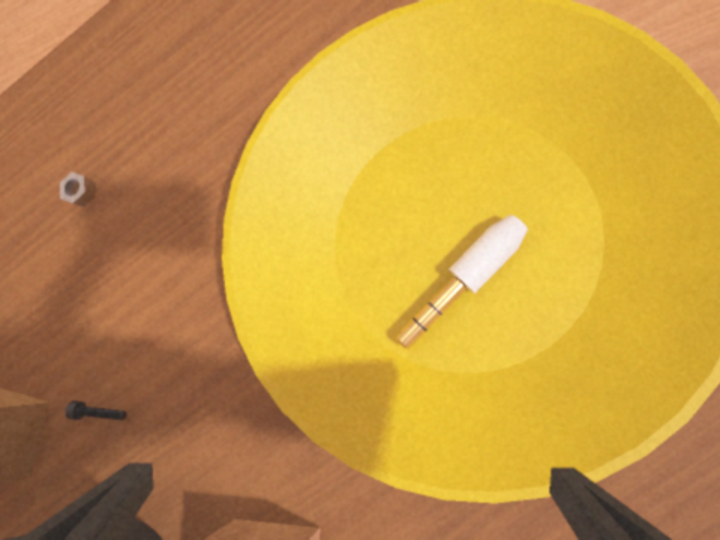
Q: Would you say the surface at <132, 249> or the plate near <423, 185> is farther from the camera?
[A] the surface at <132, 249> [B] the plate near <423, 185>
A: A
Q: Checking: how far is the nut near <74, 185> from my camera right now?
[A] 115 millimetres [B] 443 millimetres [C] 869 millimetres [D] 225 millimetres
A: D
Q: Depth reading at the bolt near <83, 410>?
[A] 101 millimetres [B] 201 millimetres [C] 50 millimetres [D] 403 millimetres
A: B
Q: How far does the plug near <467, 275> lie from the point of view of this shot?
[A] 86 millimetres [B] 166 millimetres
A: B
Q: distance from camera to the surface at <249, 431>?
[A] 190 millimetres [B] 89 millimetres [C] 405 millimetres
A: A
Q: Is the surface at <297, 48> nearer to the point the photo was taken from than the surface at <398, 465>?
[A] Yes [B] No
A: B
Q: How far into the scene is the surface at <263, 512>, counting from the camera?
[A] 300 millimetres [B] 183 millimetres
A: B
